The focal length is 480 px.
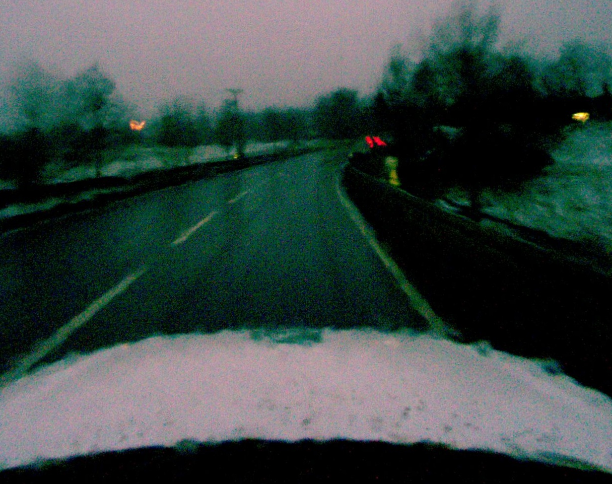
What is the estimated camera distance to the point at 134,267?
614 centimetres

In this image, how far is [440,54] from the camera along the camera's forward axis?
749 inches

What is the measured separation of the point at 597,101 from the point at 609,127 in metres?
10.2

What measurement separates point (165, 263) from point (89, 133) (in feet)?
54.8

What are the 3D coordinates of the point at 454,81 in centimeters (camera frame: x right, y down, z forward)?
(628, -670, 1990)

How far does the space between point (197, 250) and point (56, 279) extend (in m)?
2.07

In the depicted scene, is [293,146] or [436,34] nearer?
[436,34]

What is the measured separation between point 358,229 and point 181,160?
28.1m

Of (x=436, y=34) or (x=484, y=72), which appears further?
(x=484, y=72)

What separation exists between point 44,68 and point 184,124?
15895 mm

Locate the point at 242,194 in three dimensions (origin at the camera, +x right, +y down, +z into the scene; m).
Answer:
(-2.16, -1.55, 15.94)

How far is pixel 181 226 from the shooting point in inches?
349

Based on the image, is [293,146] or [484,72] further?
[293,146]

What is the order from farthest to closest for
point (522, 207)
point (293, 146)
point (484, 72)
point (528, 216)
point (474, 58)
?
point (293, 146)
point (522, 207)
point (528, 216)
point (484, 72)
point (474, 58)

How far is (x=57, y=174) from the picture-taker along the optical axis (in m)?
20.9

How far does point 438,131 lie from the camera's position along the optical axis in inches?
770

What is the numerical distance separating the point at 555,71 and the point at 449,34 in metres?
3.84

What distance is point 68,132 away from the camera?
20557mm

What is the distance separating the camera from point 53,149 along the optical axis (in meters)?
20.5

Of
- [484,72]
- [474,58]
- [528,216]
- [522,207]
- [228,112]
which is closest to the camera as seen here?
[474,58]

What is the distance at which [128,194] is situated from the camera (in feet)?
54.4

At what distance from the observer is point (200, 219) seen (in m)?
9.63

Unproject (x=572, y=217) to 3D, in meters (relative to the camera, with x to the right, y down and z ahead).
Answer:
(13.09, -1.30, 24.84)
